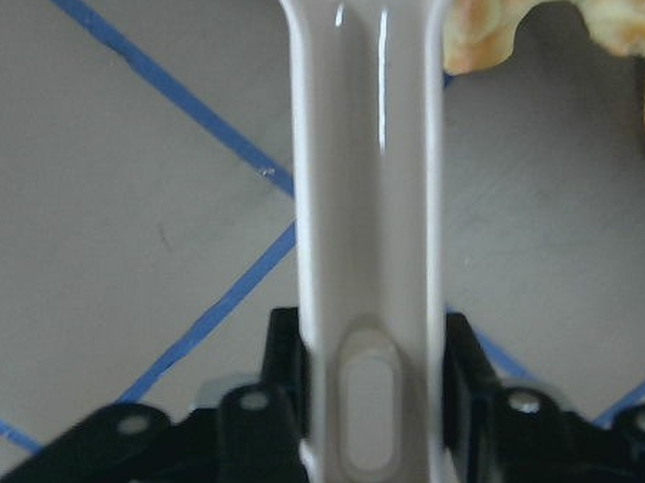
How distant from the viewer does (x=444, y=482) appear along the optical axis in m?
0.15

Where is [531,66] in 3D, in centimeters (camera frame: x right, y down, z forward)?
(10.6, -8.9, 33.2)

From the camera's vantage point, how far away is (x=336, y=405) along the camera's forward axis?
5.91 inches

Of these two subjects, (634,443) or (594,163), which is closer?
(634,443)

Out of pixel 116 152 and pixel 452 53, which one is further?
pixel 116 152

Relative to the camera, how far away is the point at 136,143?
33.4 centimetres

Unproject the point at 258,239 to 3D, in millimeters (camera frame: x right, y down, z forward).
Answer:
(-34, -1, 354)

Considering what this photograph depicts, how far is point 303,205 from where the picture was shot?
5.77 inches

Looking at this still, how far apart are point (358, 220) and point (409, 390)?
0.04m

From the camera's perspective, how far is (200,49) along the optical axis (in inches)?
12.52

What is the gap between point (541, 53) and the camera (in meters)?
0.33

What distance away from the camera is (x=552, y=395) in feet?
0.37

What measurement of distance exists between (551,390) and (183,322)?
0.28 m

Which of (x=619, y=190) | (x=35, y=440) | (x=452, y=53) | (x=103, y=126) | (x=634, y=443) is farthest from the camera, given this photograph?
(x=35, y=440)

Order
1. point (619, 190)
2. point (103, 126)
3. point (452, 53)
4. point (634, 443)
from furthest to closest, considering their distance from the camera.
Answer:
1. point (619, 190)
2. point (103, 126)
3. point (452, 53)
4. point (634, 443)

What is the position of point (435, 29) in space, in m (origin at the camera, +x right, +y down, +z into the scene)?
(0.024, -0.046, 0.140)

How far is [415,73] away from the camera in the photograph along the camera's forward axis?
0.14 meters

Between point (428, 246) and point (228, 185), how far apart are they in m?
0.21

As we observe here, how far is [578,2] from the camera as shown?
0.944 ft

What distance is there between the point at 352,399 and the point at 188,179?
0.22m

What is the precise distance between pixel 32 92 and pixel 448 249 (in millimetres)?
231

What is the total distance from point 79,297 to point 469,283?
216 mm

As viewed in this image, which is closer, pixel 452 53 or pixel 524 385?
pixel 524 385
